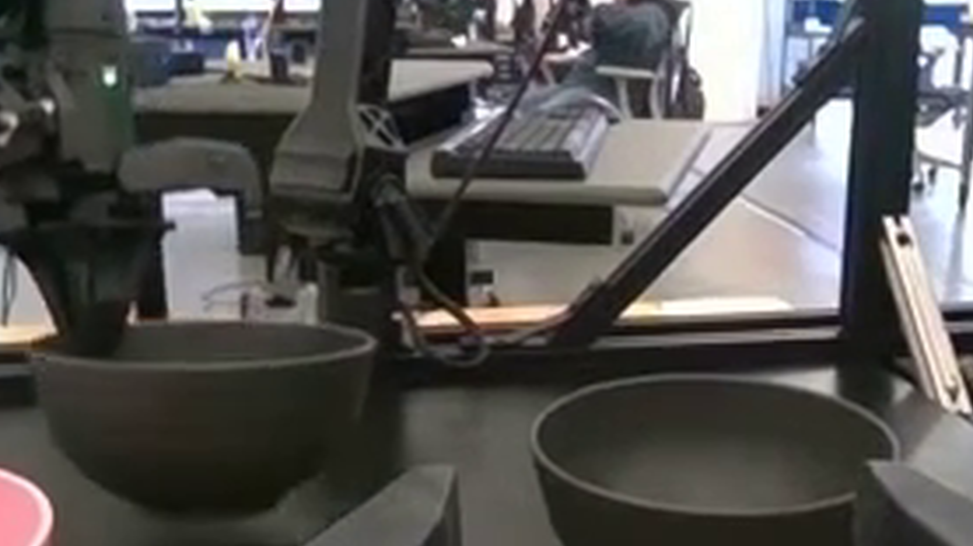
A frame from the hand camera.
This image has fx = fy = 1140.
<question>I need the width of the black bowl at (194, 421).
a) 0.14 m
b) 0.07 m</question>
<answer>a) 0.14 m</answer>
<question>Need depth of the black bowl at (194, 421) from the camera.
a) 1.54 m
b) 0.87 m
c) 0.49 m</question>
<answer>c) 0.49 m</answer>
